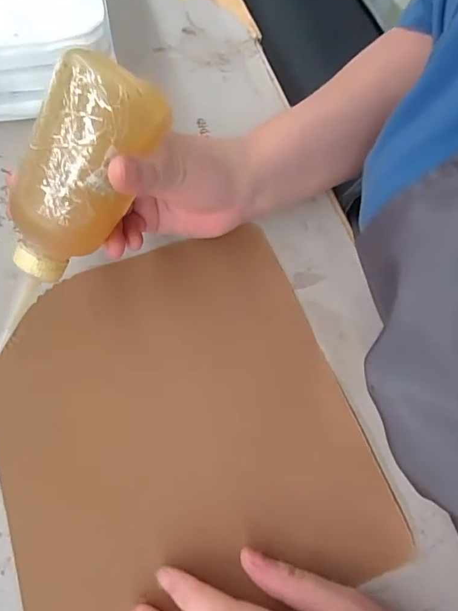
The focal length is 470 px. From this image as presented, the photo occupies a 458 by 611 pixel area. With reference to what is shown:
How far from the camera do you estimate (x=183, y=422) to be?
31.1cm

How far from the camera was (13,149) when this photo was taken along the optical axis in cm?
34.9

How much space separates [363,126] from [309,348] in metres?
0.151

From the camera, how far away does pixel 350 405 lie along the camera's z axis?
0.324 m

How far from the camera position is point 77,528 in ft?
0.865

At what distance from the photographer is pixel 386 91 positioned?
1.058 feet

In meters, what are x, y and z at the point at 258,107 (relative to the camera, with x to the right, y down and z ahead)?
(0.020, -0.166, 0.400)

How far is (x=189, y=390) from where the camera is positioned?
1.047 ft

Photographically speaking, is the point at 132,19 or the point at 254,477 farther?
the point at 132,19

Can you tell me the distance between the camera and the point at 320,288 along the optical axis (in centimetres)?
34.8

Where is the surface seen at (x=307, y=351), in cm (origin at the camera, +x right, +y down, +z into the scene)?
(5.0, 3.1, 33.2)

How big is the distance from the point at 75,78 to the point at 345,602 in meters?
0.291

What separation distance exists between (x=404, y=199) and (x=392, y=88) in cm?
11.4

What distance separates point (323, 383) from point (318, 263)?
0.294 ft

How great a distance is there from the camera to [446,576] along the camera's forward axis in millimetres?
296

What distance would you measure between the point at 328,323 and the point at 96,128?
0.667 feet

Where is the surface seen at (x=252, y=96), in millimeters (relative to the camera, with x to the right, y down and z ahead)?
(16, -178, 404)

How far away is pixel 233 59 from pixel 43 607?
432 millimetres

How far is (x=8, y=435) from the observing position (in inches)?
10.95
